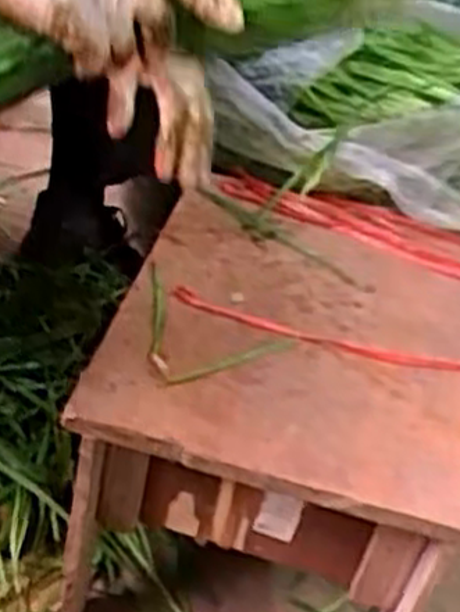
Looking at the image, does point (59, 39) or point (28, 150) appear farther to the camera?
point (28, 150)

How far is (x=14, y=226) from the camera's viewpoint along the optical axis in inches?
58.00

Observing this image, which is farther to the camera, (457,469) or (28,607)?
(28,607)

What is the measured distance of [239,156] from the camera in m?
1.134

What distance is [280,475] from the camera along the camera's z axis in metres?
0.743

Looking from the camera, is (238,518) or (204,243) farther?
(204,243)

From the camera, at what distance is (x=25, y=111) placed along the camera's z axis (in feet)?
5.718

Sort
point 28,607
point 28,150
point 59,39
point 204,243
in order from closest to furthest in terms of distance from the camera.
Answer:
point 59,39 → point 28,607 → point 204,243 → point 28,150

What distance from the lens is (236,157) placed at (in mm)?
1136

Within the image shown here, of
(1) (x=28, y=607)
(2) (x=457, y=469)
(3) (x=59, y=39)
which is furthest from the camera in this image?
(1) (x=28, y=607)

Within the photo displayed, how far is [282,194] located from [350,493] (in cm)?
43.3

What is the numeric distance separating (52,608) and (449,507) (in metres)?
0.370

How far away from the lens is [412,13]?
4.362 ft

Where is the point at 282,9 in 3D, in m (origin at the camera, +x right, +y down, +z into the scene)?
(0.032, -0.188, 0.675)

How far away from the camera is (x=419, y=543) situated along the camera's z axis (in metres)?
0.772

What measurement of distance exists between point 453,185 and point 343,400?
346mm

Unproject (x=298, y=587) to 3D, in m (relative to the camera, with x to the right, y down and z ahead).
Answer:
(0.066, 0.274, 0.981)

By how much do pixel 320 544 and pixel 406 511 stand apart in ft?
0.392

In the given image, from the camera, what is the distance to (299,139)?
105.6 cm

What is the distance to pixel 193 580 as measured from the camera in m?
0.969

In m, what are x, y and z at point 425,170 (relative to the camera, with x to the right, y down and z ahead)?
(0.196, -0.136, 1.077)

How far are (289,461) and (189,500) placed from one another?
0.151 m

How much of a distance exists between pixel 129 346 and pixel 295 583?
1.033ft
